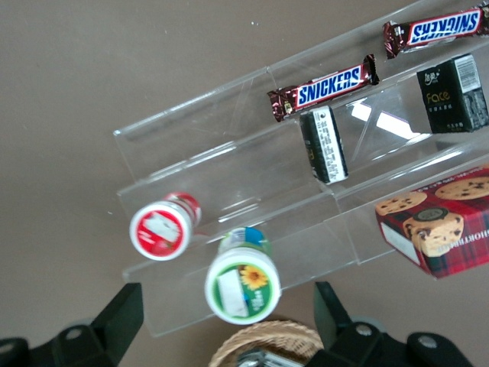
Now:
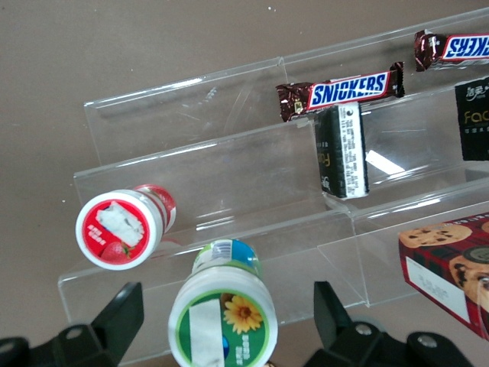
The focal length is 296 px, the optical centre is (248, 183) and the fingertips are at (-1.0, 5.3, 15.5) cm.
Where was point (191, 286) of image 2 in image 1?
[216, 263]
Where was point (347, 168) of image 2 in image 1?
[327, 159]
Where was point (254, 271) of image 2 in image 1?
[262, 249]
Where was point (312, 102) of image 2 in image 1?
[298, 102]
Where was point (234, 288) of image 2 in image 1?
[245, 261]
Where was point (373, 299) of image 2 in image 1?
[362, 258]
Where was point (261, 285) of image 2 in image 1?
[266, 257]
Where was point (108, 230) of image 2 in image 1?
[154, 233]
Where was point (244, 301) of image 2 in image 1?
[253, 268]
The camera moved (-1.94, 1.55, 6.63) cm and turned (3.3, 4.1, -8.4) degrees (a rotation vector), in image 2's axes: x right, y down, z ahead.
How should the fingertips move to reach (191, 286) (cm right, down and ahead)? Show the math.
Same point in image 1: (216, 263)
Lens distortion: small
With the camera's turn undone = (216, 263) rotated by (-3.3, -4.1, 8.4) degrees = (181, 275)
Shift in y = 275 - 286 = -11 px
Pixels from centre = 275 - 183 = 92 px
Depth = (focal length * move down - pixels from centre * move ahead) / shift = (296 * 1.55 - 92 * 6.63) / (-11) = (458.8 - 609.96) / (-11) = -151.16 / (-11) = 13.7 cm
Right of the camera = (x - centre x) * depth / focal length = (191 - 248) * 13.7 / 296 = -2.6 cm
Down from the camera = (y - centre y) * depth / focal length = (286 - 183) * 13.7 / 296 = 4.8 cm
Offset = (right, down, depth) - fingertips = (-2.6, 4.8, 13.7) - (-1.0, 5.3, 15.5) = (-1.6, -0.5, -1.8) cm
Would the fingertips close on that exact spot? yes
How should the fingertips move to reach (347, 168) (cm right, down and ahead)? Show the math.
Same point in image 1: (327, 159)
Lens distortion: small
With the camera's turn undone = (327, 159) rotated by (-3.3, -4.1, 8.4) degrees = (306, 186)
Shift in x = 306 - 347 = -41 px
Pixels from centre = 306 - 248 = 58 px
Depth = (focal length * move right - pixels from centre * move ahead) / shift = (296 * (-1.94) - 58 * 6.63) / (-41) = (-574.24 - 384.54) / (-41) = -958.78 / (-41) = 23.4 cm
Right of the camera = (x - centre x) * depth / focal length = (347 - 248) * 23.4 / 296 = 7.8 cm
Down from the camera = (y - centre y) * depth / focal length = (168 - 183) * 23.4 / 296 = -1.2 cm
Offset = (right, down, depth) - fingertips = (7.8, -1.2, 23.4) - (-1.0, 5.3, 15.5) = (8.8, -6.5, 7.9) cm
Would the fingertips close on that exact spot? no
